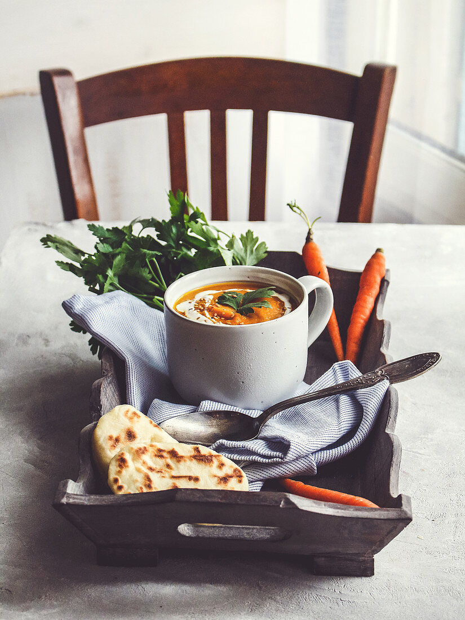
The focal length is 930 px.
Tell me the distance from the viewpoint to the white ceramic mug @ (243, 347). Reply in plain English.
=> The camera is 64.9 cm from the white ceramic mug @ (243, 347).
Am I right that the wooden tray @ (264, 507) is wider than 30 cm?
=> No.
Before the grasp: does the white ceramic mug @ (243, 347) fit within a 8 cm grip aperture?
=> No.
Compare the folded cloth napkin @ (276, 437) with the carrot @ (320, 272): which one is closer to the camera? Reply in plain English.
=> The folded cloth napkin, by the look of it.
